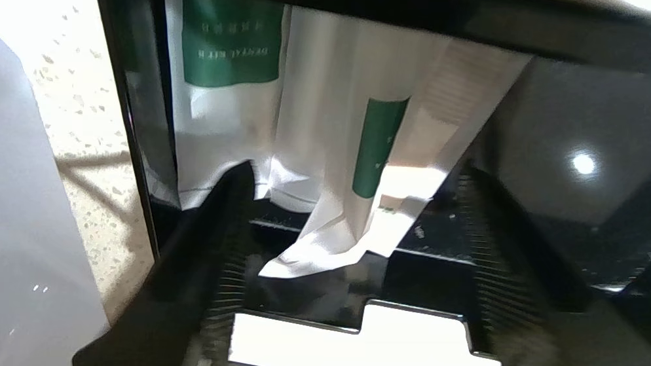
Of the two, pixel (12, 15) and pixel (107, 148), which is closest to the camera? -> I'd say pixel (12, 15).
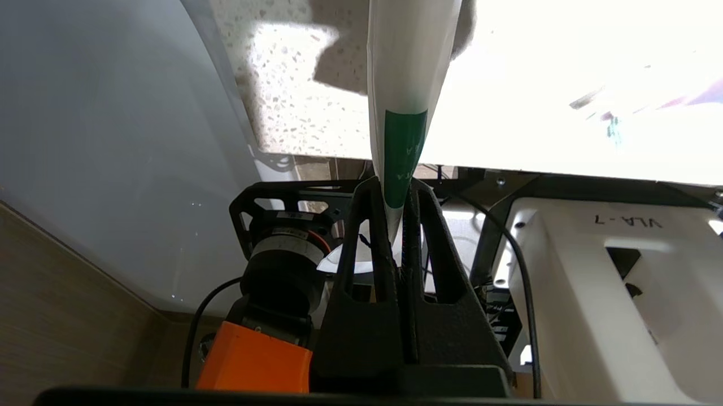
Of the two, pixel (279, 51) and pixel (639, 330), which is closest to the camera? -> I'd say pixel (279, 51).
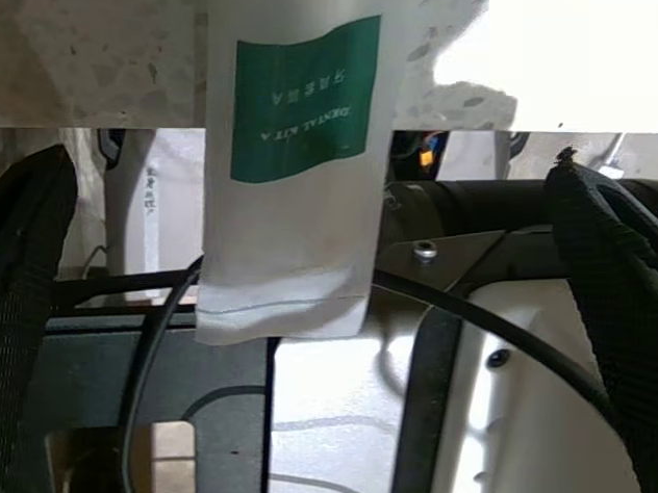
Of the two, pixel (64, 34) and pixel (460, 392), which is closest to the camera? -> I'd say pixel (64, 34).
